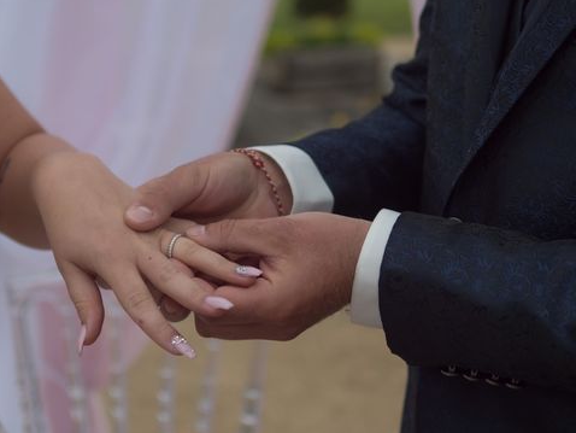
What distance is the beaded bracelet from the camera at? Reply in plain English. The beaded bracelet lies at roughly 4.6 feet from the camera.
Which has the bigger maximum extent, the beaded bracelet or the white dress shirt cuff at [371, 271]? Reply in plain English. By real-world size, the winner out of the beaded bracelet and the white dress shirt cuff at [371, 271] is the white dress shirt cuff.
